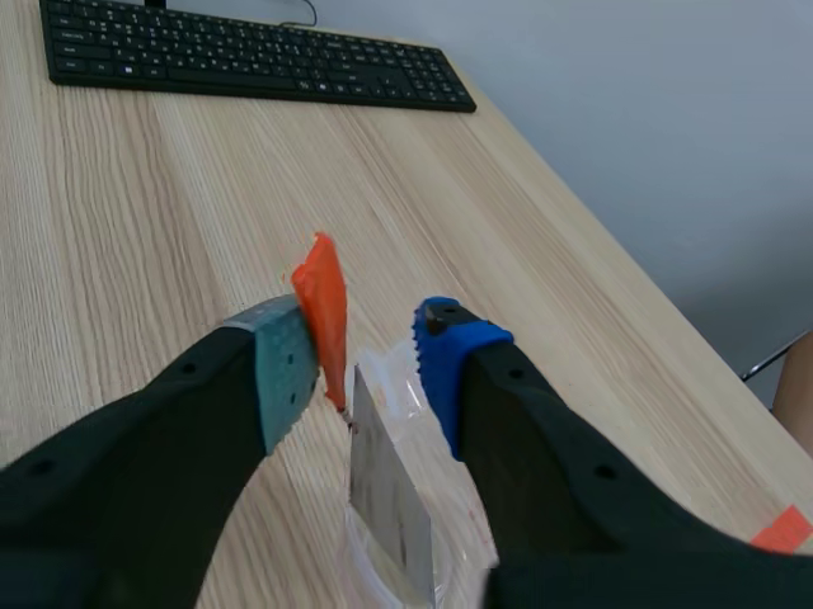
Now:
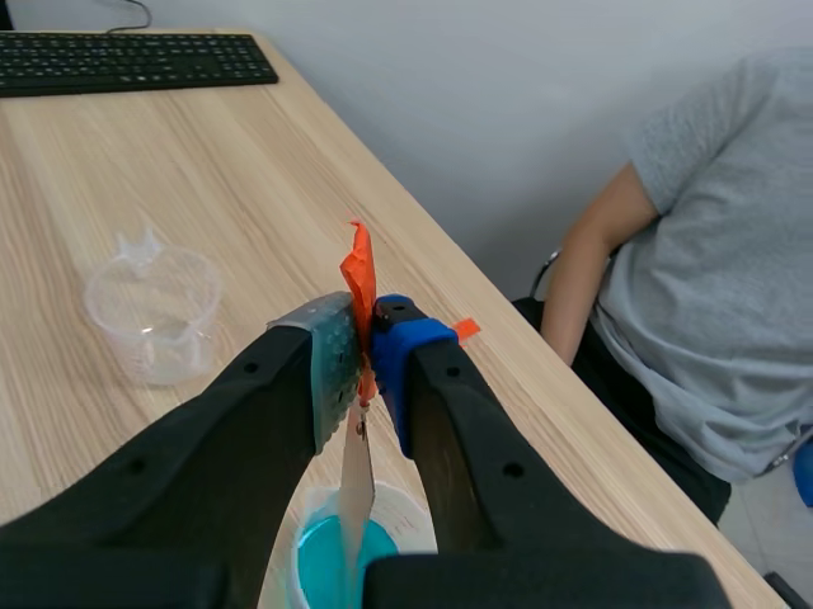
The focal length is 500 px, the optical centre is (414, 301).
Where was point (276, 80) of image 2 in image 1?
[472, 109]
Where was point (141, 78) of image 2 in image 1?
[322, 86]
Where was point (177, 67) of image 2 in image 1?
[363, 79]
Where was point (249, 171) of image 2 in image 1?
[464, 231]
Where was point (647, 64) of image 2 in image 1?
out of view
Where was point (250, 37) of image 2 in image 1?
[440, 52]
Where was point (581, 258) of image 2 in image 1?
out of view
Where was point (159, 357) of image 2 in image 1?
out of view
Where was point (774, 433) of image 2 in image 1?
out of view
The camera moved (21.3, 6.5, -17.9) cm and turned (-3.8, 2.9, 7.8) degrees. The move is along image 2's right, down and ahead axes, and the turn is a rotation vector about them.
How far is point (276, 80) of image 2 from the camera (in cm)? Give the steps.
In image 1: (472, 109)
Lens distortion: small
Without the rotation = (472, 109) rotated by (3.8, -2.9, -7.8) degrees = (418, 66)
Disparity in x = 418 - 276 = 142 px
Pixels from centre = 418 - 414 = 4 px
Depth = (focal length × move right - pixels from centre × move ahead) / disparity = (500 × 21.3 - 4 × (-17.9)) / 142 = (10650 - (-71.6)) / 142 = 10721.6 / 142 = 75.5 cm
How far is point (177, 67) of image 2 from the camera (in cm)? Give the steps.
In image 1: (363, 79)
Lens distortion: small
Without the rotation = (363, 79) rotated by (3.8, -2.9, -7.8) degrees = (302, 47)
Disparity in x = 302 - 177 = 125 px
Pixels from centre = 302 - 414 = -112 px
Depth = (focal length × move right - pixels from centre × move ahead) / disparity = (500 × 21.3 - (-112) × (-17.9)) / 125 = (10650 - 2004.8) / 125 = 8645.2 / 125 = 69.2 cm
